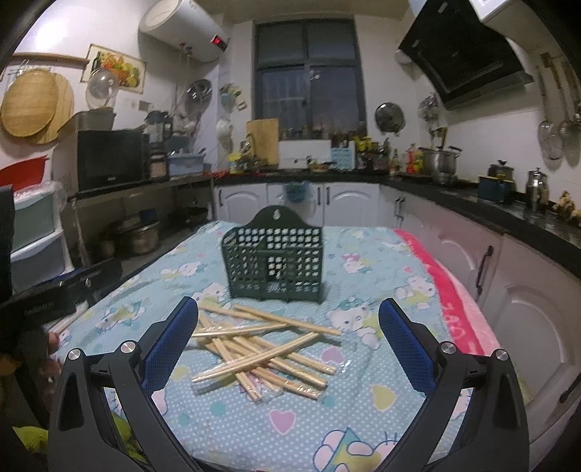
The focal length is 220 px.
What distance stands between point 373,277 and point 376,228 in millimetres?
404

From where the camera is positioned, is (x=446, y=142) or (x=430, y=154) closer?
(x=430, y=154)

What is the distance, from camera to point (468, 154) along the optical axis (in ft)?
3.301

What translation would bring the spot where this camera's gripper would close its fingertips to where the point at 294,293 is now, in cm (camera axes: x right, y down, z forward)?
(1.0, 6.1, 26.3)

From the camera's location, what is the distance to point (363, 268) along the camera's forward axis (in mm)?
500

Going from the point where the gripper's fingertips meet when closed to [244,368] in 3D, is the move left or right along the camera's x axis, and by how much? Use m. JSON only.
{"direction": "left", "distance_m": 0.054}

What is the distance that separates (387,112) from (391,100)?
168mm

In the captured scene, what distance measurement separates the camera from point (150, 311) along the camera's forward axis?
0.345 metres

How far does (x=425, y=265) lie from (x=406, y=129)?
1849 mm

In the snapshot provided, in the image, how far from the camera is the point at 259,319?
341 millimetres

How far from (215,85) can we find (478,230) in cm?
219.2

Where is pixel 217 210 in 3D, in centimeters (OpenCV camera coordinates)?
(-56.9, -22.1, 171.2)

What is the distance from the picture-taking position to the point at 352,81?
1.806 metres

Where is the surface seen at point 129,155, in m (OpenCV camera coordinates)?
(-0.748, -0.389, 0.795)

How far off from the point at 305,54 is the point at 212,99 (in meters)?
1.129

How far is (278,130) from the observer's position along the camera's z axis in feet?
6.695

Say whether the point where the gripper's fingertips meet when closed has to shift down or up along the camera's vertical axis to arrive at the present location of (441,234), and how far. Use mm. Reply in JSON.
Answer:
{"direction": "up", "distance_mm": 49}

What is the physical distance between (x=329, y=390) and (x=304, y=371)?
0.126 ft

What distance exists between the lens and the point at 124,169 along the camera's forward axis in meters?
0.779

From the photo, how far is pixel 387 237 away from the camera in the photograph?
0.696 meters

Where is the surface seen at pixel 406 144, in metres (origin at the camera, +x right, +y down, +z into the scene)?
(1.122, -0.897, 1.775)

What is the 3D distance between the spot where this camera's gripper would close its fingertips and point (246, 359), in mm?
163

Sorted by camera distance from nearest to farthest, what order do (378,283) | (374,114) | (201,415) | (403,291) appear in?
(201,415)
(403,291)
(378,283)
(374,114)

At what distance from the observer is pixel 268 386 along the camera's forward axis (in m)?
0.217

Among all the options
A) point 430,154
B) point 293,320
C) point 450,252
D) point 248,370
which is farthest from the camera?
point 430,154

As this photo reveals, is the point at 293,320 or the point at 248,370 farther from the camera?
the point at 293,320
